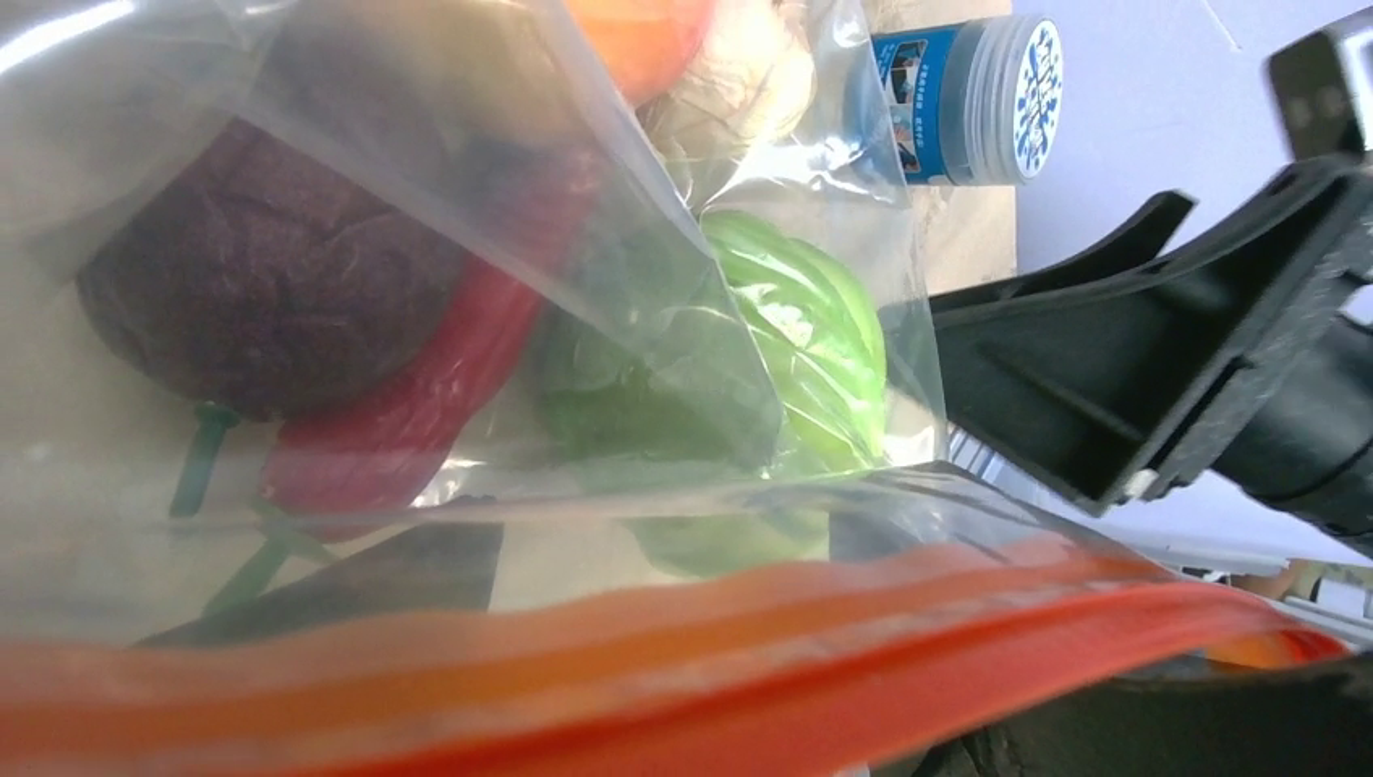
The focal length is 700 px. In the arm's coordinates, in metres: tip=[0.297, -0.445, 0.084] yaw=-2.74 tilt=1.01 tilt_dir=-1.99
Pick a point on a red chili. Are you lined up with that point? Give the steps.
Red chili: at (355, 460)
Going straight down, the gripper lands at: (520, 459)
Gap right in the image ≈ -0.039 m
Gap up in the image ≈ 0.008 m
Image right, in the arm's axes = (cos(yaw), sin(yaw)) = (cos(-2.74), sin(-2.74)) = (-0.920, -0.391)
Image up, in the arm's axes = (-sin(yaw), cos(yaw)) = (0.391, -0.920)
Move = gap right · image right + gap up · image up = -0.039 · (-0.920, -0.391) + 0.008 · (0.391, -0.920) = (0.039, 0.008) m
Goal = tip + move = (0.297, -0.445) + (0.039, 0.008) = (0.336, -0.437) m
Distance to move = √(0.039² + 0.008²) = 0.040 m
Lined up (within 0.02 m)? 0.040 ≥ 0.02, so no
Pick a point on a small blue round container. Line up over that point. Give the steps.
Small blue round container: at (975, 72)
Going straight down, the gripper lands at: (520, 459)
Gap right in the image ≈ 0.177 m
Gap up in the image ≈ 0.117 m
Image right, in the arm's axes = (cos(yaw), sin(yaw)) = (cos(-2.74), sin(-2.74)) = (-0.920, -0.391)
Image up, in the arm's axes = (-sin(yaw), cos(yaw)) = (0.391, -0.920)
Move = gap right · image right + gap up · image up = 0.177 · (-0.920, -0.391) + 0.117 · (0.391, -0.920) = (-0.117, -0.177) m
Goal = tip + move = (0.297, -0.445) + (-0.117, -0.177) = (0.180, -0.622) m
Distance to move = √((-0.117)² + (-0.177)²) = 0.212 m
Lined up before the move (within 0.02 m)? 0.212 ≥ 0.02, so no
